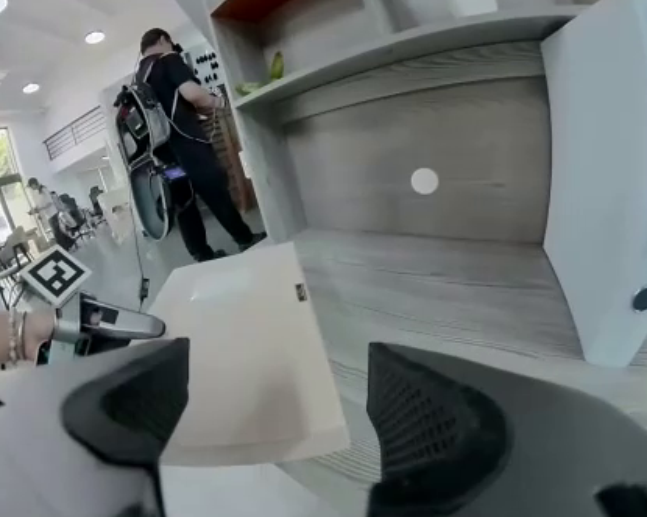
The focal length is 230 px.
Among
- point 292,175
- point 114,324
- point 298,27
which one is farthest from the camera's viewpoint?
point 292,175

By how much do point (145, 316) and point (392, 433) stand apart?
0.285m

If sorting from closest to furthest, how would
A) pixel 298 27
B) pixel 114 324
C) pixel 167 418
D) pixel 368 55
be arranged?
pixel 167 418
pixel 114 324
pixel 368 55
pixel 298 27

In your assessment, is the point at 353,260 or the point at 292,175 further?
the point at 292,175

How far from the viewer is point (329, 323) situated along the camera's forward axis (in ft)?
1.035

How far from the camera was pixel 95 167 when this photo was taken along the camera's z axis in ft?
11.085

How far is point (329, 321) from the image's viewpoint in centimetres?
31.8

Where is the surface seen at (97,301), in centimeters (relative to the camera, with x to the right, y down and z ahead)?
(-25.6, 5.8, 19.6)

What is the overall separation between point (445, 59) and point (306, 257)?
0.433 m

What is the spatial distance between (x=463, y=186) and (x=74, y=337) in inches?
23.59

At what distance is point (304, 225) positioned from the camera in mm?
623

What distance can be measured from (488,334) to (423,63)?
1.301 ft

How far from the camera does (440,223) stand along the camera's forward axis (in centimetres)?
45.0

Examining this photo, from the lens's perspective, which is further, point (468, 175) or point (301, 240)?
point (301, 240)

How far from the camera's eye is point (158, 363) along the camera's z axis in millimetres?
62

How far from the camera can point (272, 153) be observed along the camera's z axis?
19.36 inches

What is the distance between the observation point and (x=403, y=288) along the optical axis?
0.352 m

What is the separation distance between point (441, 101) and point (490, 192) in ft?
0.574

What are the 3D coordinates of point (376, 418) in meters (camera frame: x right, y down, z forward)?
(0.023, 0.064, 0.088)

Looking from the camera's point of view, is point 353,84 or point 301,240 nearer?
point 353,84

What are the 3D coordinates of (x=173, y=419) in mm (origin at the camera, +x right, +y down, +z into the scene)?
(-52, 62, 69)

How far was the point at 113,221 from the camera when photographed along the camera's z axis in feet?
8.147

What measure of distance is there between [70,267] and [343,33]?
1.894ft
